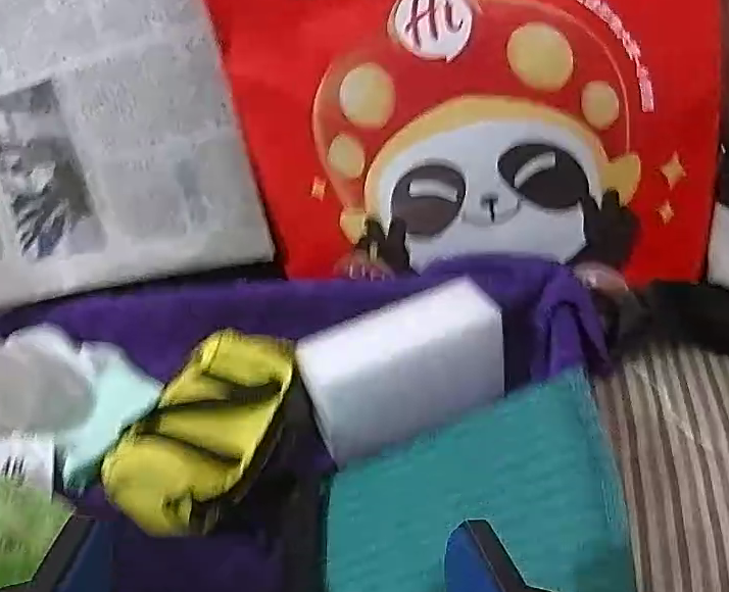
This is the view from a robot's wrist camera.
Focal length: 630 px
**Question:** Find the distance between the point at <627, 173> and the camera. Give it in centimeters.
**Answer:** 26.8 cm

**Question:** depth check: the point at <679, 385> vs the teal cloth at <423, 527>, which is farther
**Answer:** The point at <679, 385>

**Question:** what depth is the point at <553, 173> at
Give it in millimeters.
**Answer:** 275 mm

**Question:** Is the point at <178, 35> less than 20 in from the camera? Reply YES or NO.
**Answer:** YES

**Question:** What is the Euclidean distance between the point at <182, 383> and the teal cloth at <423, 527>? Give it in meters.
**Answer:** 0.146 m

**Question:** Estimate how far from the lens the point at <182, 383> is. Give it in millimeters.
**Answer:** 287 mm

